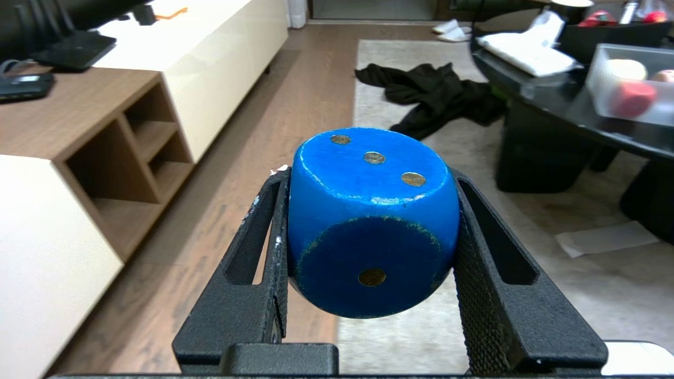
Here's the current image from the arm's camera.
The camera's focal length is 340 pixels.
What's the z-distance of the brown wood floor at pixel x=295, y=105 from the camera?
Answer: Its depth is about 155.0 centimeters.
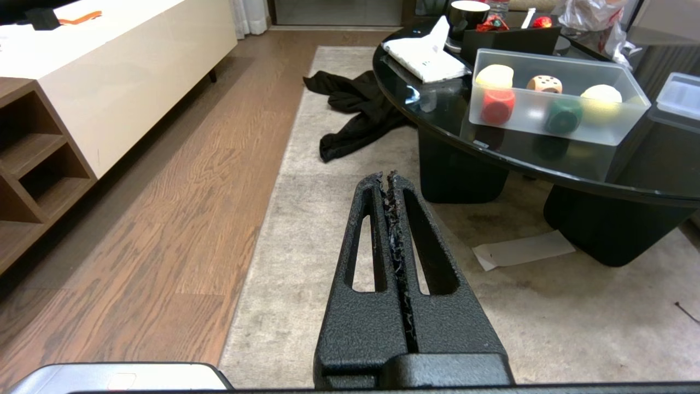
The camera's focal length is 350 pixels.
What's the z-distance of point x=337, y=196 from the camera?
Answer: Its depth is about 112.2 centimeters.
